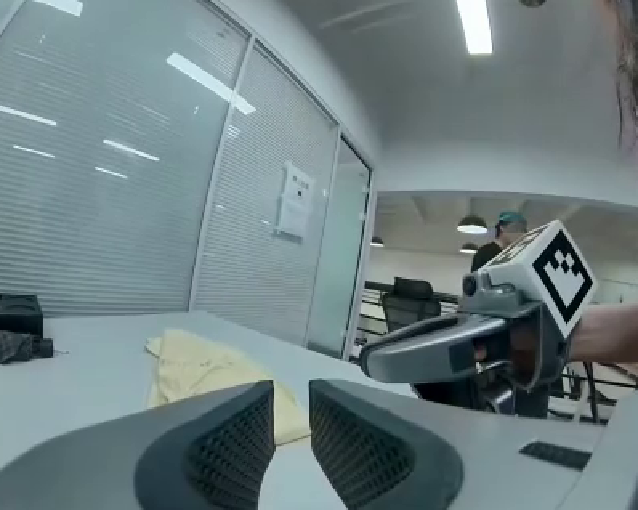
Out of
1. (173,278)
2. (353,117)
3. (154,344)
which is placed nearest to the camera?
(154,344)

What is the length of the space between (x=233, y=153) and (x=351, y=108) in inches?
62.85

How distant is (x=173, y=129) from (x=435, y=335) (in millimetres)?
1176

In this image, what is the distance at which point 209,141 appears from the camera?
1.039 metres

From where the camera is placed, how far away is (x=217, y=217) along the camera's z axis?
1130mm

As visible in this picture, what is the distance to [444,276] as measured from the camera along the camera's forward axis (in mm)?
4275

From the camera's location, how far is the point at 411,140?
273.4cm

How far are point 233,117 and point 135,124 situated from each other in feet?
1.723

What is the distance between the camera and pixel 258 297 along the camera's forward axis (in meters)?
1.428

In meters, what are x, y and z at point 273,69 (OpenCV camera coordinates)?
(-0.262, -1.204, 1.343)

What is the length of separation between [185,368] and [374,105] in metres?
3.188

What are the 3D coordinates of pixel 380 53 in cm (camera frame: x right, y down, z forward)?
(74.3, -223.6, 228.1)

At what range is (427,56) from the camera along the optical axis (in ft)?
7.171

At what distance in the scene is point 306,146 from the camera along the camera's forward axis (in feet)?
5.576

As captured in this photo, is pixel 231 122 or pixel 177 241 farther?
pixel 231 122

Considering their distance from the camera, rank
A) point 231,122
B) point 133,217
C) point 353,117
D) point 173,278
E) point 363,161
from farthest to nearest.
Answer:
1. point 363,161
2. point 353,117
3. point 231,122
4. point 173,278
5. point 133,217

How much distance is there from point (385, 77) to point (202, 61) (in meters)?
2.532

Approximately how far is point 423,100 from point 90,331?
3.648 meters

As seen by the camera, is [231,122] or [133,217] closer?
[133,217]

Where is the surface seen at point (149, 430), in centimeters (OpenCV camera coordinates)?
(-5.0, 5.4, 5.2)

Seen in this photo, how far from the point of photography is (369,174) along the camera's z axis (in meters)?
2.798

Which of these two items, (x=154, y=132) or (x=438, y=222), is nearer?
(x=154, y=132)

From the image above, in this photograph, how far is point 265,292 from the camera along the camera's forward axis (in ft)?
4.828
